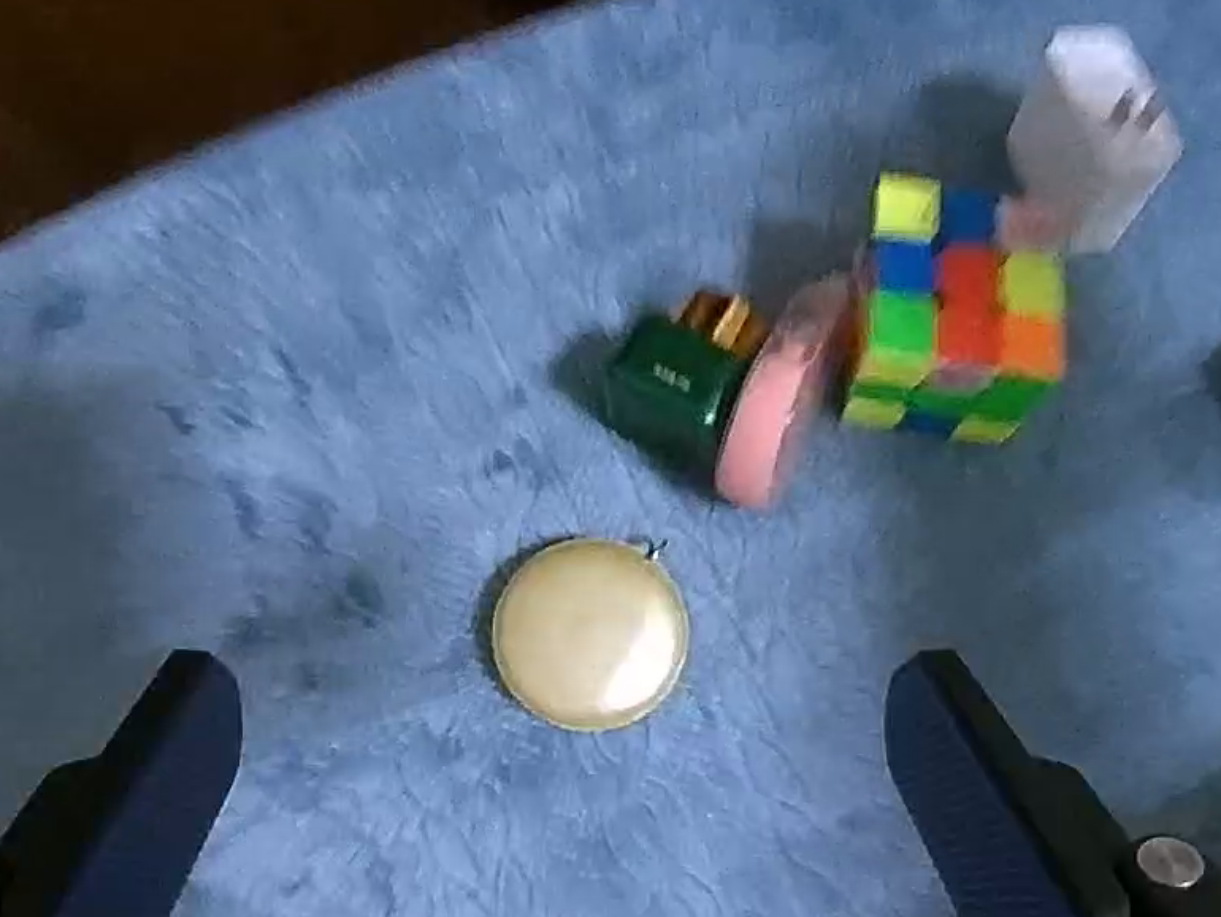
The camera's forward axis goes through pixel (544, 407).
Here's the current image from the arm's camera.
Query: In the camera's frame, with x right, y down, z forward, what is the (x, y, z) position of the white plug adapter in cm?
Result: (15.9, -8.1, 25.0)
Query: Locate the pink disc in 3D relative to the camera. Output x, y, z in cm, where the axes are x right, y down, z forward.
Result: (5.7, -0.3, 23.8)
